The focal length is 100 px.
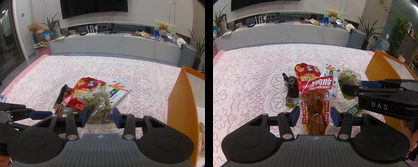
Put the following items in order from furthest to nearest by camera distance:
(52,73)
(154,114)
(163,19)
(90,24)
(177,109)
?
(90,24)
(163,19)
(52,73)
(154,114)
(177,109)

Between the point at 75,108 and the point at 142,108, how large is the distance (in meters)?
0.17

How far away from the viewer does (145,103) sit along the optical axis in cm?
24.3

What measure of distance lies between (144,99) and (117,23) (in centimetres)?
157.9

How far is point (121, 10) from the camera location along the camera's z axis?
107.5cm

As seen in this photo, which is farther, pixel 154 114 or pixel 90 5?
pixel 90 5

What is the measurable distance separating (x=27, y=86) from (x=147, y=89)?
1.615ft

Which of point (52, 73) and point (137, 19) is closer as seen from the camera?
point (52, 73)

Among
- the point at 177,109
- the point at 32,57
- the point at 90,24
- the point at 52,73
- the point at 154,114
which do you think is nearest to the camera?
the point at 177,109

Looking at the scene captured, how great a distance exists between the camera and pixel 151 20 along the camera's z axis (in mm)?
1075

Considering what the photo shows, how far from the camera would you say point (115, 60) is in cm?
43.7

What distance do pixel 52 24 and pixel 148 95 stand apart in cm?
213.8

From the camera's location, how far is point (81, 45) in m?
1.52

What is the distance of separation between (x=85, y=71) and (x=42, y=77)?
214 millimetres

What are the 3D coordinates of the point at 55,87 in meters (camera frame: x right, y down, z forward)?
(-0.168, 0.003, 0.323)

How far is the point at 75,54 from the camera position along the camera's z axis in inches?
63.38

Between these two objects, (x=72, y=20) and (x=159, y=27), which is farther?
(x=72, y=20)

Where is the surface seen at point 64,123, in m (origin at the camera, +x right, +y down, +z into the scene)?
(-0.035, 0.036, 0.083)

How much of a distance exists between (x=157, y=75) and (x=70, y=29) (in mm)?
1944

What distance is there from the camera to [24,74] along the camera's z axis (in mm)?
446

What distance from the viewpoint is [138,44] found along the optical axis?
3.985 ft

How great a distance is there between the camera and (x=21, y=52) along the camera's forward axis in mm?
1783

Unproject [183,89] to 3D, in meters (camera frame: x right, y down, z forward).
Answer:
(0.171, 0.006, 0.144)
